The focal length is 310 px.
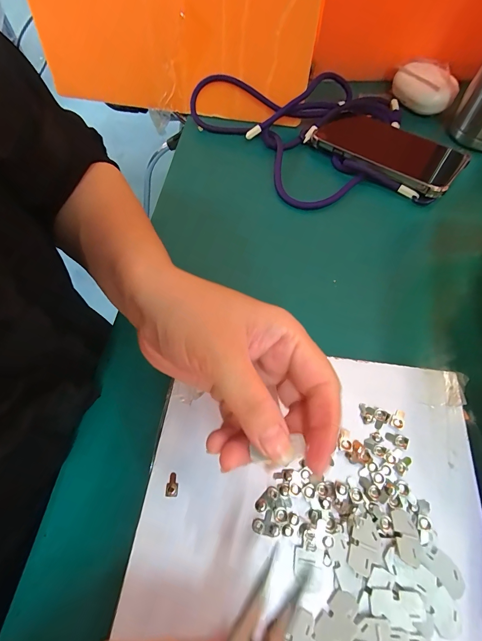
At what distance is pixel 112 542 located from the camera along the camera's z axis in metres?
0.211

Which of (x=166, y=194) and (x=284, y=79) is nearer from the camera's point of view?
(x=284, y=79)

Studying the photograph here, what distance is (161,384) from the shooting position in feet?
0.803

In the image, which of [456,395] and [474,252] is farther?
[474,252]

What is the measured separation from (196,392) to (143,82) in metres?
0.443

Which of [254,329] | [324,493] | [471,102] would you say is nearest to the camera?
[254,329]

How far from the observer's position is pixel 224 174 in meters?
0.425

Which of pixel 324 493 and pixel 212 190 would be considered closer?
pixel 324 493

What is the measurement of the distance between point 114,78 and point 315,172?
1.046 feet

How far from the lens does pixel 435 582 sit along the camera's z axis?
172 millimetres

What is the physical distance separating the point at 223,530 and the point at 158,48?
0.525 m

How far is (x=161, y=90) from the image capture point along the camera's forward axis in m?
0.418

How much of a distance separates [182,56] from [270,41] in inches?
4.29

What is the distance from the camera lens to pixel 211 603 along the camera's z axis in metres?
0.171

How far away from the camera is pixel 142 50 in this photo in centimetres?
39.8

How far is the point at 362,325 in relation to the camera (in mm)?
419

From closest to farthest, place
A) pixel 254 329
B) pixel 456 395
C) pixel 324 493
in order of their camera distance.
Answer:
pixel 254 329 → pixel 324 493 → pixel 456 395

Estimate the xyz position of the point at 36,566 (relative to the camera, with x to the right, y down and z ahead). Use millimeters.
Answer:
(-131, 157, 199)

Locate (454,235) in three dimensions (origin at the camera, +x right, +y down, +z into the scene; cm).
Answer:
(22.7, -9.1, 32.6)

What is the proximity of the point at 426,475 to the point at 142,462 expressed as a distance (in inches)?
7.76

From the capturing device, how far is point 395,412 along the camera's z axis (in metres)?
0.216

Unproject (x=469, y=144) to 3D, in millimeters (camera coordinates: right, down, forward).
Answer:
(271, -210, 362)

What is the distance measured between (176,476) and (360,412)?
13.2 centimetres
